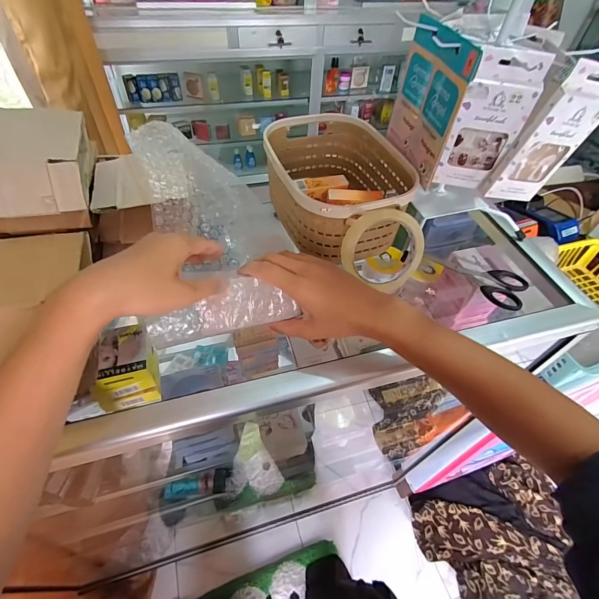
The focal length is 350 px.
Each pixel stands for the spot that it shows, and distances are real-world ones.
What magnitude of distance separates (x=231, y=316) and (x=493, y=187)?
0.34 m

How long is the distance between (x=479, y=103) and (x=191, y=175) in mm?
323

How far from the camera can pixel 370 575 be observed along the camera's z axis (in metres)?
1.07

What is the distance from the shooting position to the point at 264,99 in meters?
1.64

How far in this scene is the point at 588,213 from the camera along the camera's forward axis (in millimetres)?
921

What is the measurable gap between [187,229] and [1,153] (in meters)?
0.18

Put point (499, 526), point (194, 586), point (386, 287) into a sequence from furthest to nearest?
point (499, 526)
point (194, 586)
point (386, 287)

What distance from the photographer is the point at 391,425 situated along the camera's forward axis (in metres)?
1.32

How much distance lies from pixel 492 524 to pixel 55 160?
1487 millimetres

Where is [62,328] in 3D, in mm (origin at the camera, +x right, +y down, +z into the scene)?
(-148, 18, 215)

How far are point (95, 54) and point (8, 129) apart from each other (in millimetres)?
1099

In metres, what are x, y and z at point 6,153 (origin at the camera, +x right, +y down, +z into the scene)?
(-0.276, -0.138, 0.326)

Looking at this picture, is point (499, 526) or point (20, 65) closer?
point (20, 65)

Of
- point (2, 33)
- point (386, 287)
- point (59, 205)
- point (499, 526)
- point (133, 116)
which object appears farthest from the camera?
point (133, 116)

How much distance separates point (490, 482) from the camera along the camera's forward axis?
3.955ft

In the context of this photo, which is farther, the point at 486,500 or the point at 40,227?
the point at 486,500

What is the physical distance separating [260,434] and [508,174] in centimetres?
112.7

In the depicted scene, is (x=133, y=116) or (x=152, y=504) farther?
(x=133, y=116)

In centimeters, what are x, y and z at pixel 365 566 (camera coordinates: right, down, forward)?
(20.4, 83.1, 107.8)

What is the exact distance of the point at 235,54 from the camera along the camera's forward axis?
4.868 feet

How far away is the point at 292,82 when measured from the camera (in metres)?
2.06

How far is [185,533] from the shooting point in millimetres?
1020

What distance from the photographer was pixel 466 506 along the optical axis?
1.18 m
